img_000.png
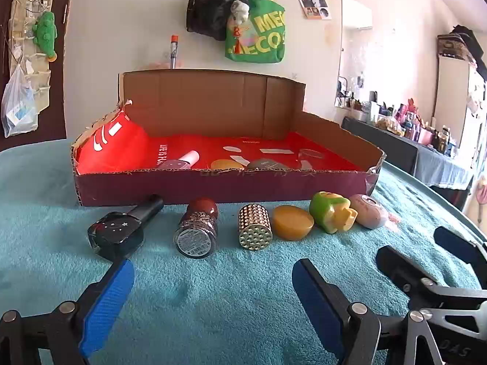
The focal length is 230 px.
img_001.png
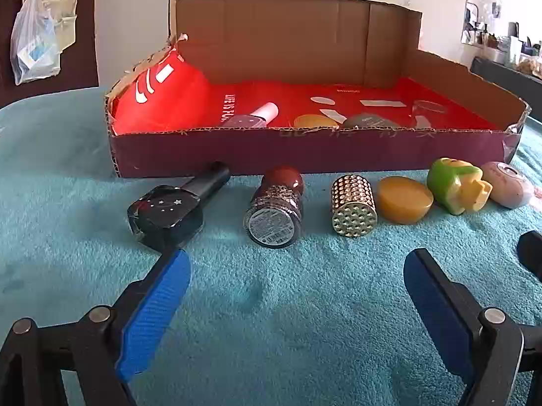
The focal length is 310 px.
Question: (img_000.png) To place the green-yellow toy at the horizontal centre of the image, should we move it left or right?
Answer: left

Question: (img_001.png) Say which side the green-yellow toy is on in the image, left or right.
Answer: right

